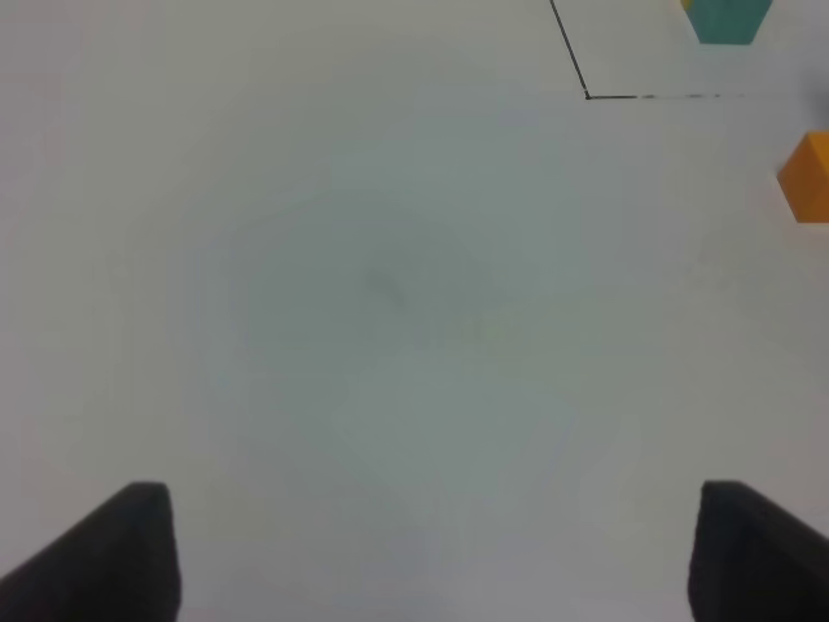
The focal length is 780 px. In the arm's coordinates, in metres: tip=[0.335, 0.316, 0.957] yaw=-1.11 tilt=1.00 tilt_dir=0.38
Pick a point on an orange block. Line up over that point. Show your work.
Orange block: pixel (805, 175)
Going straight down, the gripper lands: below the picture
Gap right in the picture: about 0.259 m
Gap up in the picture: about 0.295 m
Picture right, in the arm's axes = (cos(yaw), sin(yaw)) = (cos(-1.11), sin(-1.11)) = (0.445, -0.896)
Picture up, in the arm's axes = (-sin(yaw), cos(yaw)) = (0.896, 0.445)
Move = gap right * picture right + gap up * picture up = 0.259 * (0.445, -0.896) + 0.295 * (0.896, 0.445) = (0.380, -0.101) m
Target = tip + move = (0.335, 0.316) + (0.380, -0.101) = (0.715, 0.215) m
Length of the move = sqrt(0.380^2 + (-0.101)^2) = 0.393 m
Lined up before moving (within 0.02 m)? 0.393 >= 0.02, so no
